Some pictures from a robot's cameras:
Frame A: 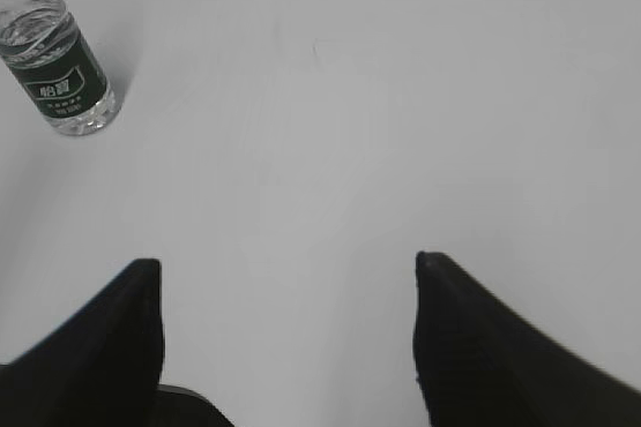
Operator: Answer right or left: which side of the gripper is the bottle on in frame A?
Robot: left
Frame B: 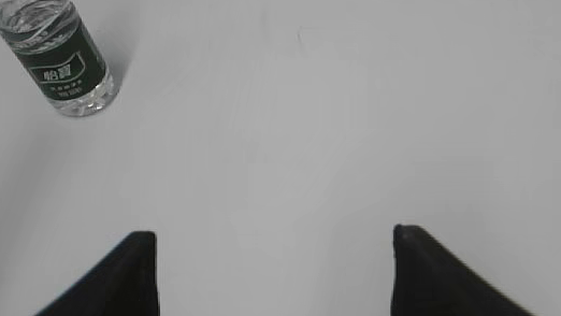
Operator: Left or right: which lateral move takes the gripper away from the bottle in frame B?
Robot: right
